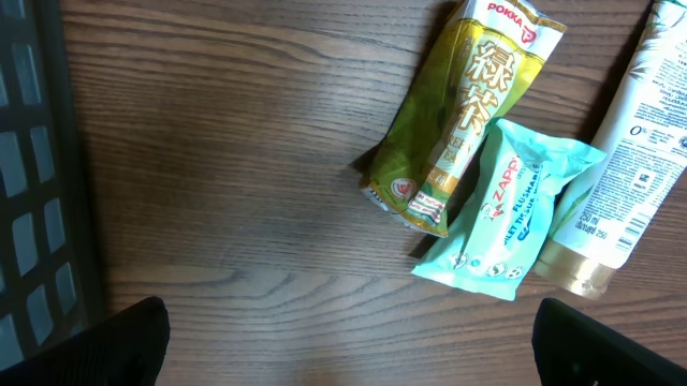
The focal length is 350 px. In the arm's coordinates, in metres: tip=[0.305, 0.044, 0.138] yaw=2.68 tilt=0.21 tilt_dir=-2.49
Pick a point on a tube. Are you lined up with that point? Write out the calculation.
Tube: at (614, 196)
Going straight down, the gripper lands at: (323, 187)
Offset right in the image ~ 0.178 m
Offset up in the image ~ 0.001 m
Image right, in the arm's axes = (cos(yaw), sin(yaw)) = (cos(2.68), sin(2.68)) = (-0.895, 0.445)
Image up, in the arm's axes = (-sin(yaw), cos(yaw)) = (-0.445, -0.895)
Move = offset right * image right + offset up * image up = 0.178 * (-0.895, 0.445) + 0.001 * (-0.445, -0.895) = (-0.160, 0.078) m
Target = tip + move = (0.305, 0.044) + (-0.160, 0.078) = (0.145, 0.122) m
Length of the move = sqrt((-0.160)**2 + 0.078**2) = 0.178 m
Lined up (within 0.02 m)? 0.178 >= 0.02, so no
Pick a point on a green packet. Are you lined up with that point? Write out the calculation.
Green packet: at (478, 261)
Going straight down, the gripper lands at: (323, 187)
Offset right in the image ~ 0.101 m
Offset up in the image ~ -0.045 m
Image right, in the arm's axes = (cos(yaw), sin(yaw)) = (cos(2.68), sin(2.68)) = (-0.895, 0.445)
Image up, in the arm's axes = (-sin(yaw), cos(yaw)) = (-0.445, -0.895)
Move = offset right * image right + offset up * image up = 0.101 * (-0.895, 0.445) + (-0.045) * (-0.445, -0.895) = (-0.070, 0.085) m
Target = tip + move = (0.305, 0.044) + (-0.070, 0.085) = (0.235, 0.129) m
Length of the move = sqrt((-0.070)**2 + 0.085**2) = 0.110 m
Lined up (within 0.02 m)? 0.110 >= 0.02, so no
